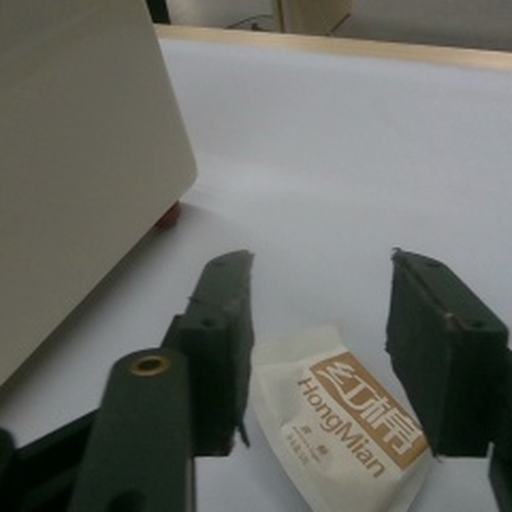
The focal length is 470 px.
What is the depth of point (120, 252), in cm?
18.7
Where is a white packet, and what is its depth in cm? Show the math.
Location: (346, 440)
Endpoints: (281, 461), (384, 389)
Size in the image = sqrt((384 - 281)^2 + (461 - 389)^2) = 126 px
Real size: about 3.7 cm
Distance = focal length * real size / size in the image = 470 * 3.7 / 126 = 13.8 cm
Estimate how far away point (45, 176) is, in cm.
14.8
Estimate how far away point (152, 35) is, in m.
0.168
